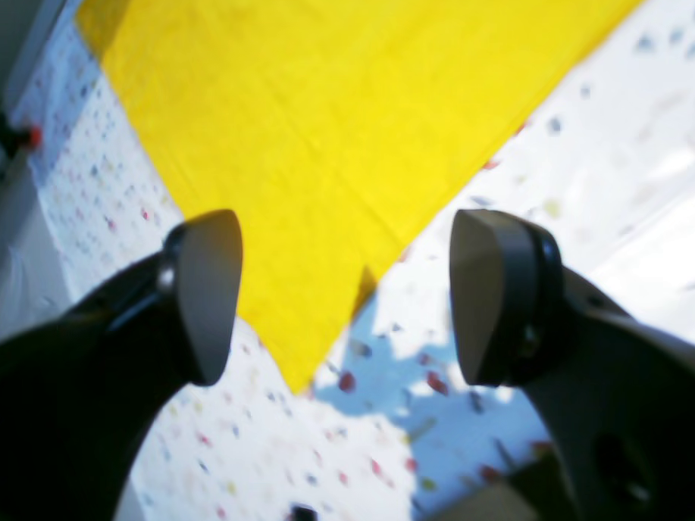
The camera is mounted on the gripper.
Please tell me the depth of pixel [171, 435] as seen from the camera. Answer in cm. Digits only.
37.4
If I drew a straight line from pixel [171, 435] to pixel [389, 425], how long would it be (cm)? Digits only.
23.0
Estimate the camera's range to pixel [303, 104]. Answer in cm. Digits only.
30.9
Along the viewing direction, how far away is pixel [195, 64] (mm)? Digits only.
387
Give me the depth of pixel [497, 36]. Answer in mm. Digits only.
229
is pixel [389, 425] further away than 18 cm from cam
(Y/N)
Y
